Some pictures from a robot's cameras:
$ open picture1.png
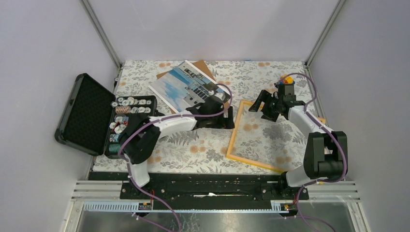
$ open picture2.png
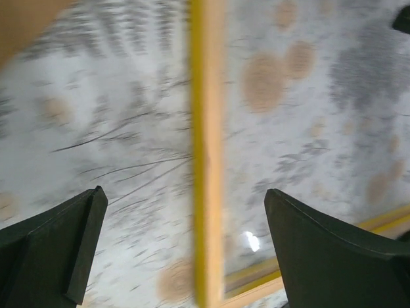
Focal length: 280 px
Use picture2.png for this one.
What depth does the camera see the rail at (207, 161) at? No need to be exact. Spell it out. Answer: nineteen centimetres
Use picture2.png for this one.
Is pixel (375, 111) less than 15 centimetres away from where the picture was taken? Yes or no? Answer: no
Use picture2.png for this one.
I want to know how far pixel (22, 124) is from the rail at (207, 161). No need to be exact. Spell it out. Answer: eleven centimetres
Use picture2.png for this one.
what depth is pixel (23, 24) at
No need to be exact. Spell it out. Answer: fourteen centimetres
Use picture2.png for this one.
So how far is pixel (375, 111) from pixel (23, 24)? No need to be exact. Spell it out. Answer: thirty-two centimetres
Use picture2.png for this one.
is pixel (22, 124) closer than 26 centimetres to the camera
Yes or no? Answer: yes
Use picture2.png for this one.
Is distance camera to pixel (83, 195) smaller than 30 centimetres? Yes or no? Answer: yes
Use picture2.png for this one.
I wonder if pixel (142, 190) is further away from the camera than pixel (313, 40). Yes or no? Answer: no
